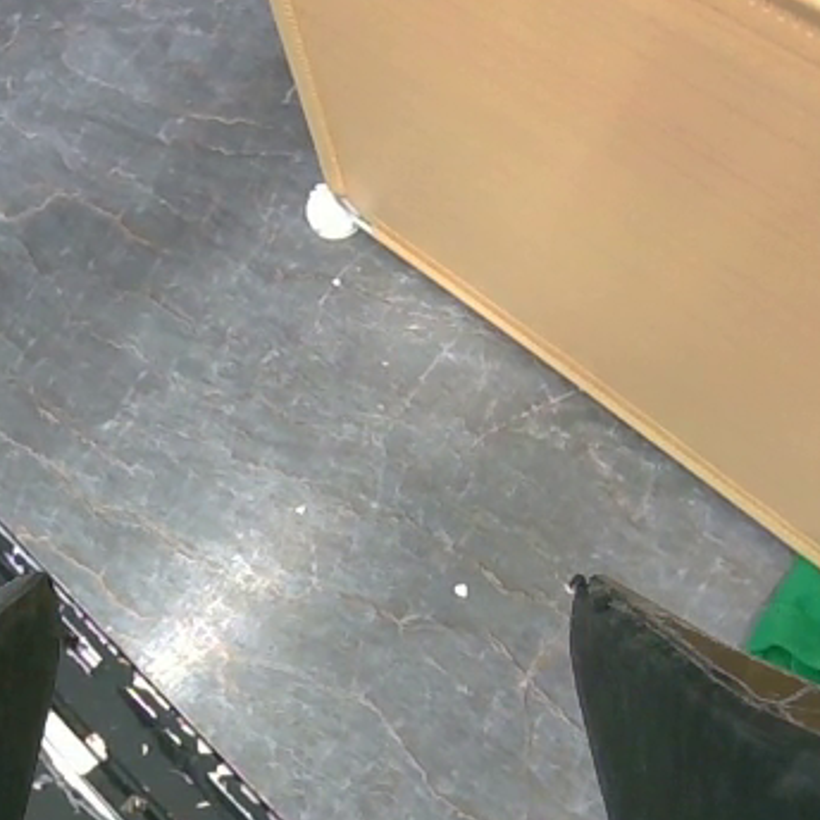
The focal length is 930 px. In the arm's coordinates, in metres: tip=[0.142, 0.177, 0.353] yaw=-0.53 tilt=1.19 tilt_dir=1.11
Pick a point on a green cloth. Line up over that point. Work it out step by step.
Green cloth: pixel (816, 630)
Going straight down, the gripper lands at: (425, 724)
Gap right in the image ≈ 0.189 m
Gap up in the image ≈ 0.041 m
Image right, in the arm's axes = (cos(yaw), sin(yaw)) = (cos(-0.53), sin(-0.53)) = (0.863, -0.506)
Image up, in the arm's axes = (-sin(yaw), cos(yaw)) = (0.506, 0.863)
Move = gap right * image right + gap up * image up = 0.189 * (0.863, -0.506) + 0.041 * (0.506, 0.863) = (0.184, -0.060) m
Goal = tip + move = (0.142, 0.177) + (0.184, -0.060) = (0.326, 0.117) m
Distance to move = sqrt(0.184^2 + (-0.060)^2) = 0.194 m
Lined up before moving (within 0.02 m)? 0.194 >= 0.02, so no
